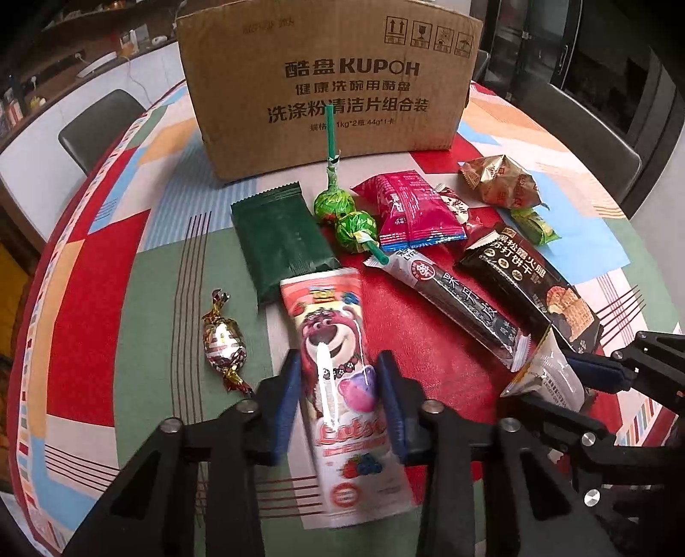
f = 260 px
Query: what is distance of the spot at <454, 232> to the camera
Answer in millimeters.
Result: 149
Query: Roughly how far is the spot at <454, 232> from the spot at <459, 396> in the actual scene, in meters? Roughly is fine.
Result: 0.10
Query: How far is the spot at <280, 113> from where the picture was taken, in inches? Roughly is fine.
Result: 6
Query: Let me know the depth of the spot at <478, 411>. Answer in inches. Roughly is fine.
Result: 4
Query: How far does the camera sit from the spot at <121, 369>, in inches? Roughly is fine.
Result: 5
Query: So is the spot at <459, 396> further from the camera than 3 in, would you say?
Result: Yep
